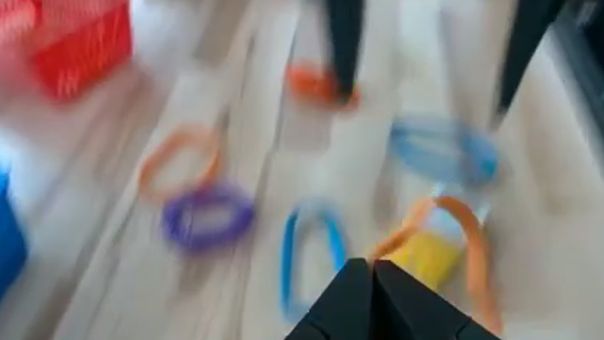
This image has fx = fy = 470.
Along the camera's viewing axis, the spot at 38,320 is 25.0 cm out.
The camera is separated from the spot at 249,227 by 28.4 cm.
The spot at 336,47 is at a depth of 17.4 cm.
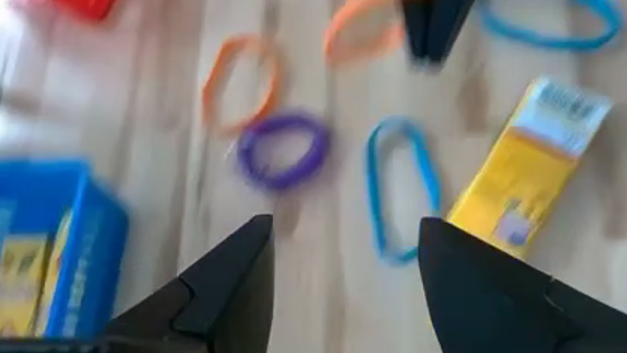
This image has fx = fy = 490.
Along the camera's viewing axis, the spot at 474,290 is 8.0 cm out.
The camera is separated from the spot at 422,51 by 16.6 cm.
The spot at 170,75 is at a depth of 32.4 cm.
